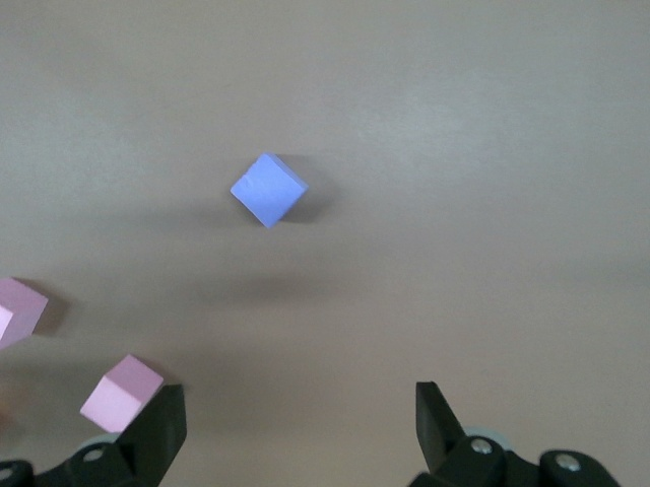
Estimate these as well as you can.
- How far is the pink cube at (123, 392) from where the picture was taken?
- Approx. 48.6 centimeters.
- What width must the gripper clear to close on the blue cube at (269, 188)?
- Approx. 6.0 centimeters.
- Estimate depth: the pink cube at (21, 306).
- Approx. 49.8 centimeters.
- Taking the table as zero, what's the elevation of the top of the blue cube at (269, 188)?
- Approx. 5.9 centimeters.
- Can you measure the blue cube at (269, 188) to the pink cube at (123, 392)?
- Approx. 31.8 centimeters.
